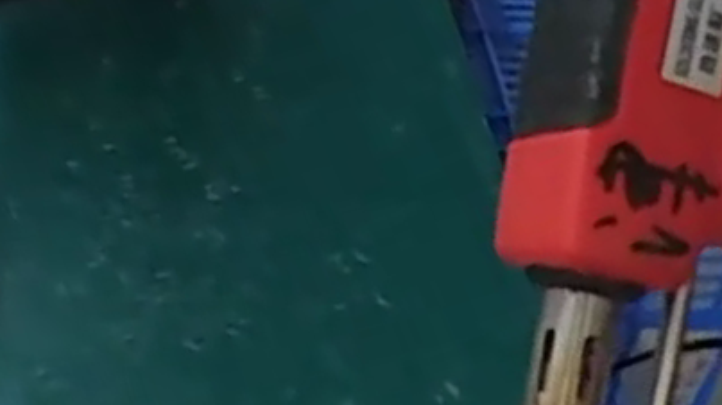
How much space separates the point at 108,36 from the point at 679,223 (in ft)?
0.991

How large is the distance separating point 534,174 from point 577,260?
0.018 m

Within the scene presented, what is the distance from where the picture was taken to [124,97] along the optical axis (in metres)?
0.430

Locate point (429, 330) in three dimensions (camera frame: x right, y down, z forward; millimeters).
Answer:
(19, 36, 357)

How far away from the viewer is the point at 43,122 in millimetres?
417

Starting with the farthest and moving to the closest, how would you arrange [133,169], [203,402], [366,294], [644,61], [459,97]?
[459,97]
[133,169]
[366,294]
[203,402]
[644,61]

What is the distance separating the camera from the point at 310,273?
1.206 feet

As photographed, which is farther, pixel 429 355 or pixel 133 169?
pixel 133 169

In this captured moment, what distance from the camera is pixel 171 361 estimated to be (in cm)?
33.7

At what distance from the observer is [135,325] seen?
1.136 ft

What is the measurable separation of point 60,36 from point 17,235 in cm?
12.2

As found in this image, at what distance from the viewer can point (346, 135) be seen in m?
0.420

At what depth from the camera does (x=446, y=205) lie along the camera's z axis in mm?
402

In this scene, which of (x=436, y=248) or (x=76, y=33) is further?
(x=76, y=33)

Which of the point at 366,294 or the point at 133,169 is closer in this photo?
the point at 366,294

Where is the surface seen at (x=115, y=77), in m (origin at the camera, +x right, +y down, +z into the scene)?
(-0.088, -0.045, 0.439)

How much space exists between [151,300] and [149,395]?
35 millimetres

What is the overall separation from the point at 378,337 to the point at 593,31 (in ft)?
0.546

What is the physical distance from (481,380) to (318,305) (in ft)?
0.169

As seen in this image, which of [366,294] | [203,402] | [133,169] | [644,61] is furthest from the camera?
[133,169]

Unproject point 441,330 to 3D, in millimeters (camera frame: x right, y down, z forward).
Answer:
(23, 37, 358)

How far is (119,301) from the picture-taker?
35.2cm

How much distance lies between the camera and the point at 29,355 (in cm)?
33.5
